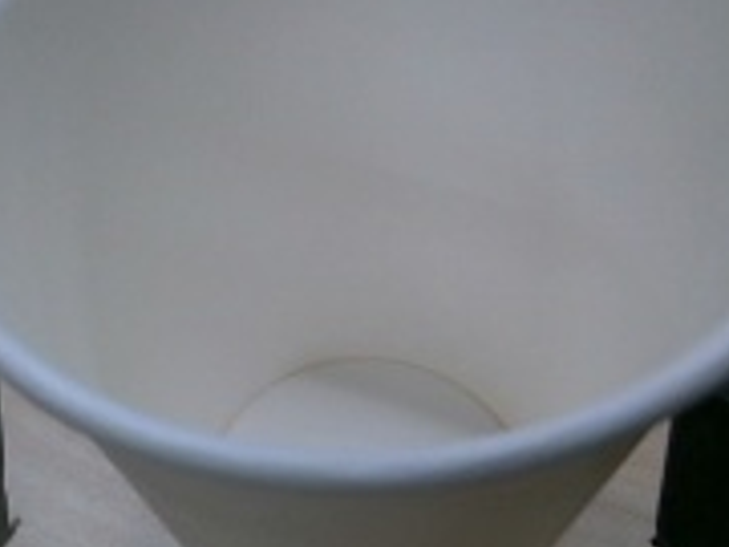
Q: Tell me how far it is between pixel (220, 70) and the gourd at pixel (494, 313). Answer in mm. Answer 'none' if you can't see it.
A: none
Q: Depth estimate for pixel (605, 42), please. Answer in mm.
A: 102 mm
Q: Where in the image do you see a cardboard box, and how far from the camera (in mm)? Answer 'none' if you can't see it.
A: none
Q: What's the camera's distance to the single white paper cup at pixel (370, 269) in mm? Answer 'none' if you can't see it.
A: 141 mm
